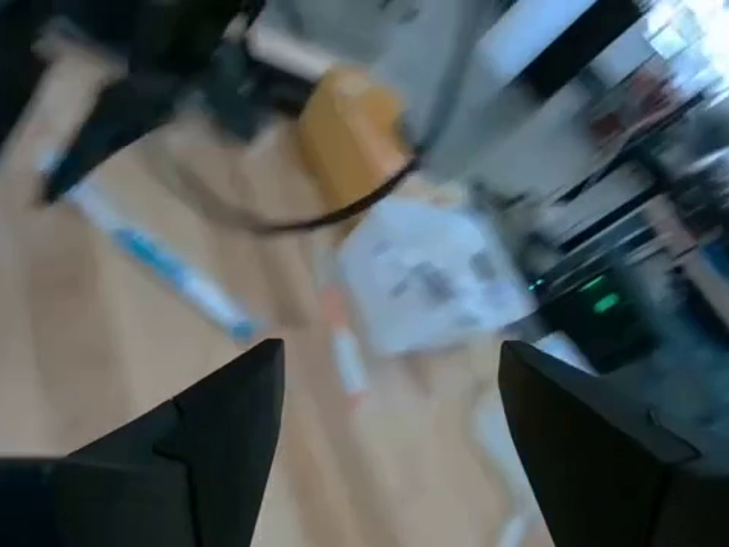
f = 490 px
- What's the distance between the spot at (634, 105) and the spot at (111, 90)?
A: 4054 mm
B: 6110 mm
- A
- For the spot at (421, 421) and the spot at (514, 407), which is farther from the camera?
A: the spot at (514, 407)
B: the spot at (421, 421)
- B
- Which would the camera see as farther away: the spot at (634, 105) or the spot at (111, 90)?
A: the spot at (111, 90)
B: the spot at (634, 105)
- B
- Work out whether the spot at (245, 480) or the spot at (339, 43) is the more distant one.
A: the spot at (339, 43)
B: the spot at (245, 480)
- A
- What's the camera depth reading for the spot at (690, 142)?
A: 5645 mm
B: 3259 mm
- B
